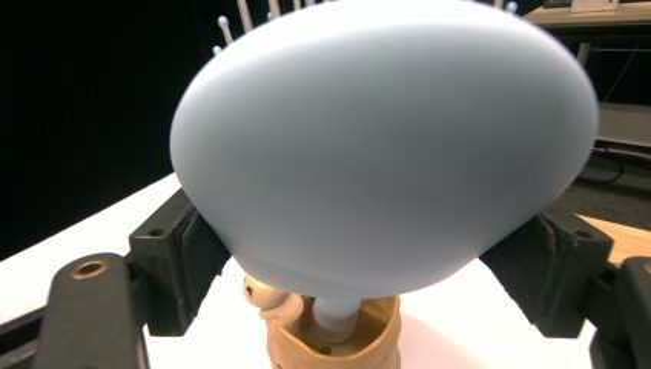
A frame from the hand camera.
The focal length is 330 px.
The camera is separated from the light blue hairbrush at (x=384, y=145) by 0.05 metres.
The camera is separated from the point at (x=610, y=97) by 1.24 metres.
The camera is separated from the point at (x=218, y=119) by 0.05 metres.
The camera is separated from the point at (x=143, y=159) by 1.13 metres.
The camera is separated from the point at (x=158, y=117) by 1.13 metres.
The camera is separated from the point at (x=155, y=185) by 0.49 metres.
